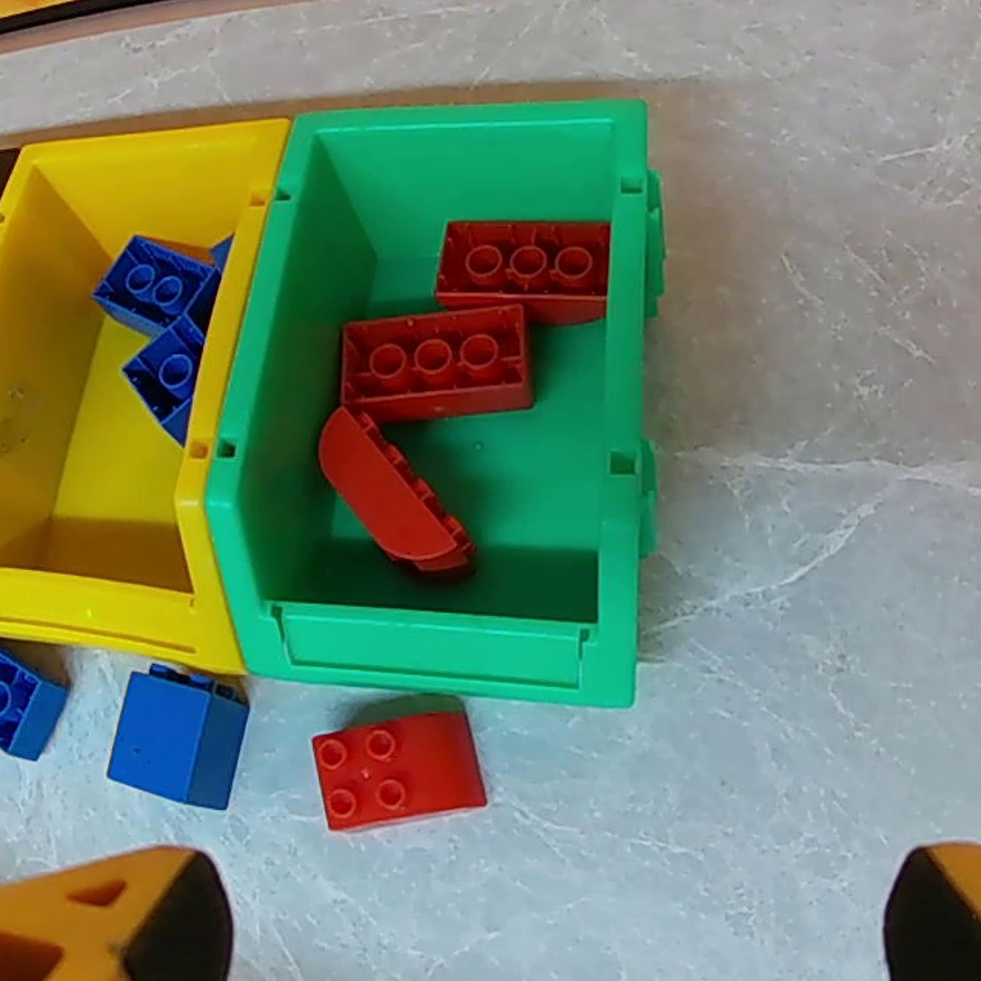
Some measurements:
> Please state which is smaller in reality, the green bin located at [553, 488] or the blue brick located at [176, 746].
blue brick
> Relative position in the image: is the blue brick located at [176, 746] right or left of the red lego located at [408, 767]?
left
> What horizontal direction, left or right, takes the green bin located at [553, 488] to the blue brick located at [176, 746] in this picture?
left
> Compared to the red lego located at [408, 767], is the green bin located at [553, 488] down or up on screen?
up
